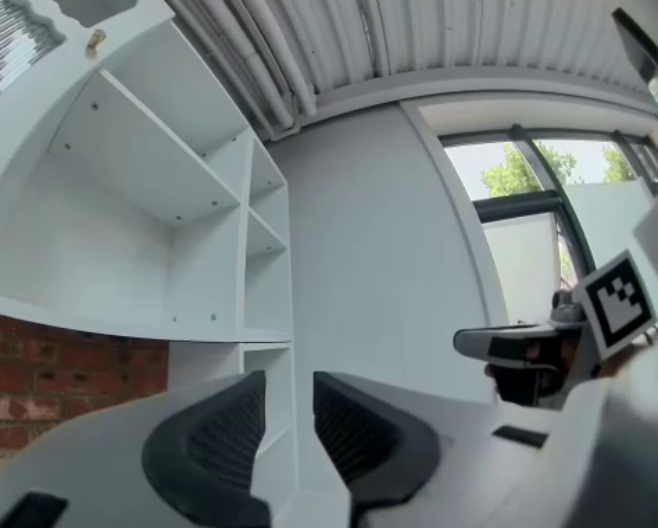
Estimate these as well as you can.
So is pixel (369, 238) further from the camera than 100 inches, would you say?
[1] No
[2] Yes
1
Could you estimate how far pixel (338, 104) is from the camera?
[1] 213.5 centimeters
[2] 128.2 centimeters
2
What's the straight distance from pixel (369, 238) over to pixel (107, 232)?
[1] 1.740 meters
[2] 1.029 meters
2
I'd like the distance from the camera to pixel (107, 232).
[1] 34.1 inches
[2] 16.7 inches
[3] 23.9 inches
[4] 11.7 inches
4
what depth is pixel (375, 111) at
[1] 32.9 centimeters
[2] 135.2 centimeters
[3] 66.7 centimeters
2
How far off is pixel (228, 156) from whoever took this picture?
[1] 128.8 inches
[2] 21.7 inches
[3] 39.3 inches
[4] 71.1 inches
2
